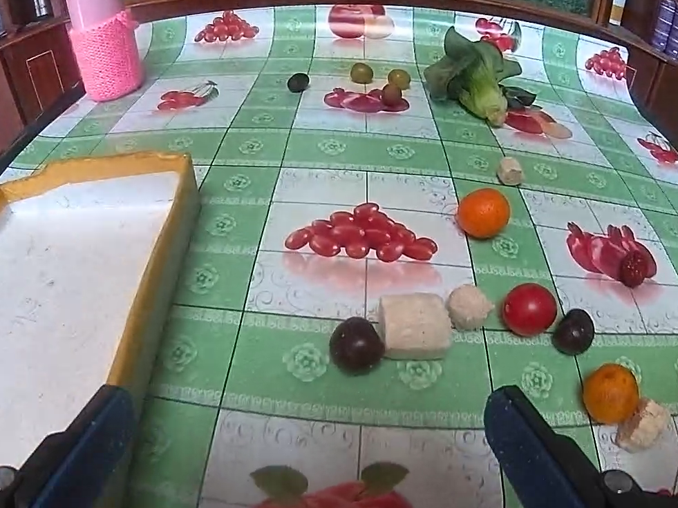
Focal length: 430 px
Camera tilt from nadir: 44°
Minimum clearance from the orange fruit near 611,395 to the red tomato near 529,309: 3.9 centimetres
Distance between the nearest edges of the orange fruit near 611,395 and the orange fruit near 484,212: 11.2 centimetres
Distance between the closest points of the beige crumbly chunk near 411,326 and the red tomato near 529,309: 4.1 centimetres
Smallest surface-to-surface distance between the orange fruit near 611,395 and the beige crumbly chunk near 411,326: 7.8 centimetres
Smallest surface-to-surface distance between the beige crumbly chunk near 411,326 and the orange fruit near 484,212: 7.9 centimetres
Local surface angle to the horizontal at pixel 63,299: 1°
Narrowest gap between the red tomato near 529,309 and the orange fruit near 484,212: 5.3 centimetres
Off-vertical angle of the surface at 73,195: 8°
